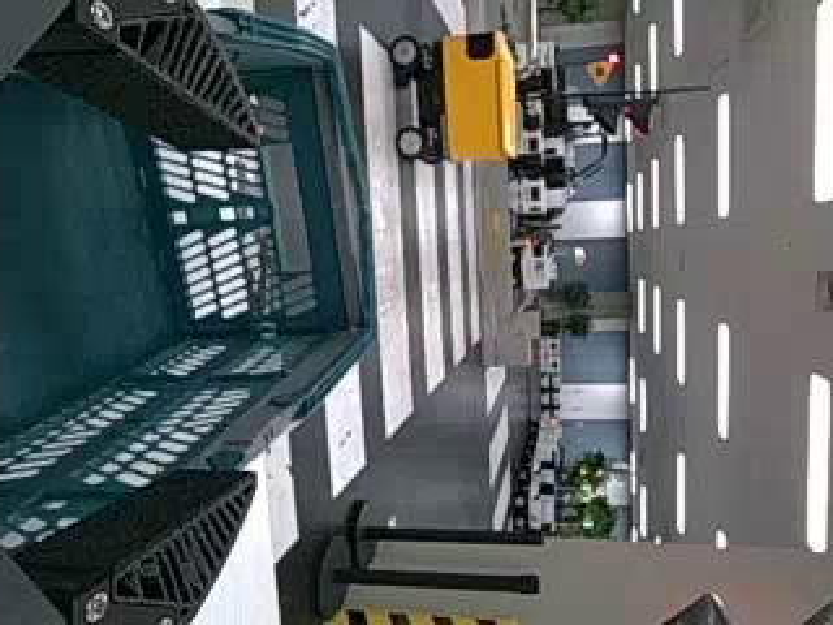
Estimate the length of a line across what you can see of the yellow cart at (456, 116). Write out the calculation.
Physical span: about 70.1 cm
Opposite edges: (452, 37), (459, 159)
Span in pixels = sqrt((459 - 452)^2 + (159 - 37)^2) = 122 px
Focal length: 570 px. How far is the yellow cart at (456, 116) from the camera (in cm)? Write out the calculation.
Distance from the camera = focal length * physical span / span in pixels = 570 * 70.1 / 122 = 327.5 cm
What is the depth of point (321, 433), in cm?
236.4
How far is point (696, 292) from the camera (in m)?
7.353
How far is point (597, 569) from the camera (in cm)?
268.6
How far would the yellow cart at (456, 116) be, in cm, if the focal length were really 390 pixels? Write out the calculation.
Distance from the camera = focal length * physical span / span in pixels = 390 * 70.1 / 122 = 224.1 cm
